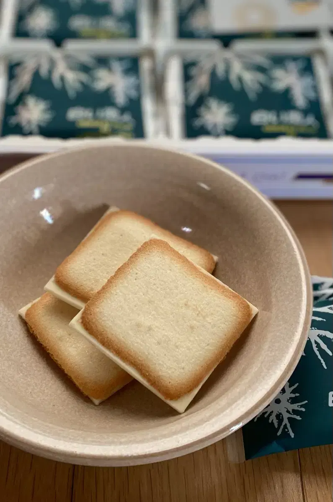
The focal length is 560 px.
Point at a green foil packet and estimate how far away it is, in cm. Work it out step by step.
Location: (253, 96)
Edge pixels: (185, 94), (323, 98)
Size in the image = √((323 − 185)² + (98 − 94)²) = 138 px
Actual size ≈ 7.3 cm
Depth = focal length × actual size / size in the image = 560 × 7.3 / 138 = 29.6 cm
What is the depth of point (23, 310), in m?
0.21
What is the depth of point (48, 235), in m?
0.23
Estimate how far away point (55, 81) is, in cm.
29.7
